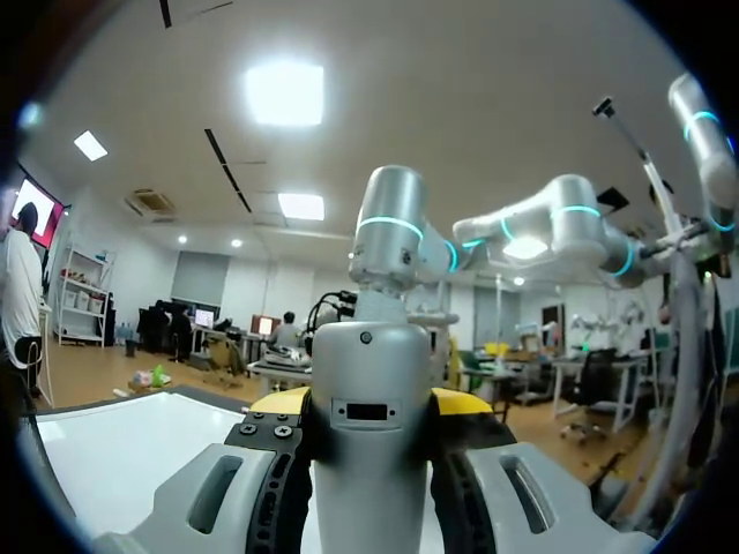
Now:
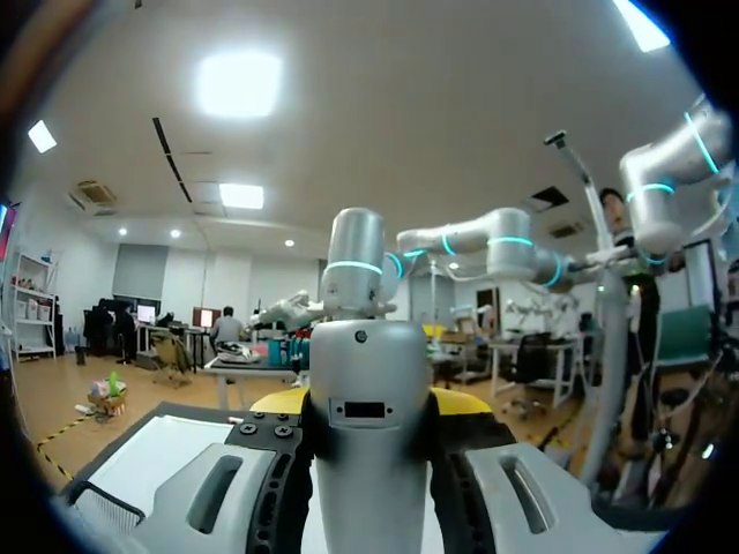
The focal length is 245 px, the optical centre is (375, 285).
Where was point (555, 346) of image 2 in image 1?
[620, 364]
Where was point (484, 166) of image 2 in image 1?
[543, 168]
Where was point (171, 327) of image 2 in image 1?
[228, 332]
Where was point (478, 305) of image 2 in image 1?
[543, 322]
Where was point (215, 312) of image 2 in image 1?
[275, 320]
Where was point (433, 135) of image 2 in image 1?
[488, 136]
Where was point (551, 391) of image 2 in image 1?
[612, 415]
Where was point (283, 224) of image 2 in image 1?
[345, 235]
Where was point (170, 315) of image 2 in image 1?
[228, 321]
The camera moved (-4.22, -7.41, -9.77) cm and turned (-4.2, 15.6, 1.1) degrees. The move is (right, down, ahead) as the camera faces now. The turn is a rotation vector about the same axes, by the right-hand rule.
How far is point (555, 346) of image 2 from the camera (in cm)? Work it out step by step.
Match in image 1: (620, 364)
Lens distortion: too large to triangulate
Estimated depth ≈ 210.8 cm
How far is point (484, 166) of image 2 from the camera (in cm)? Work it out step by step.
Match in image 1: (543, 168)
Lens distortion: too large to triangulate
Estimated depth ≈ 217.7 cm
